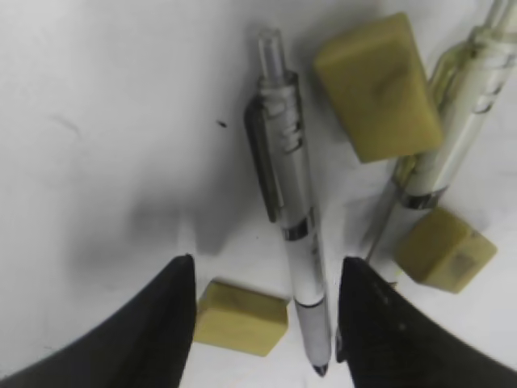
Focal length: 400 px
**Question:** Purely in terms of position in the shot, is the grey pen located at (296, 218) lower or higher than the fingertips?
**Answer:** higher

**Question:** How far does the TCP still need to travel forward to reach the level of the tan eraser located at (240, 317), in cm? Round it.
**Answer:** approx. 2 cm

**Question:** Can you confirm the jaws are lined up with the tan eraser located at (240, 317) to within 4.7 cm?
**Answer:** yes

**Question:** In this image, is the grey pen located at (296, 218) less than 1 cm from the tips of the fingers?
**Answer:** no

